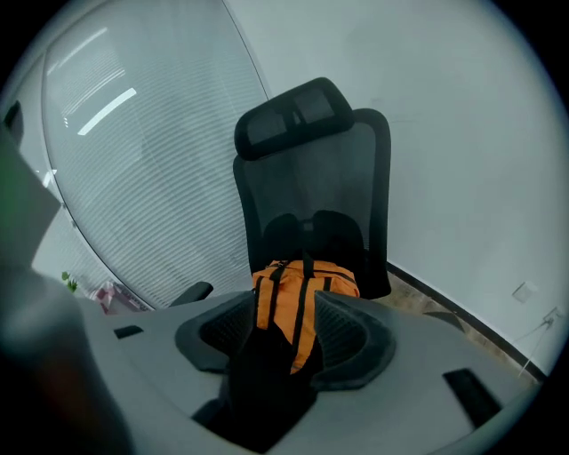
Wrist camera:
### Can you tell how far the point at (307, 294) is from the camera in centimeters? Number only.
20.4

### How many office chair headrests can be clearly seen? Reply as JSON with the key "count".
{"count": 1}

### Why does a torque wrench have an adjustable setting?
It lets you tighten a bolt to a chosen torque, so that it is neither too loose nor too tight.

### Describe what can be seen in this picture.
A black office chair with a mesh back and a headrest stands behind a grey table, near a plain pale wall. An orange item with black straps is in front of the chair, with the dark gripper fingers reaching toward it. On the left is a large glass panel with closed blinds behind it.

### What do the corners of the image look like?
Dark, from the wide-angle lens

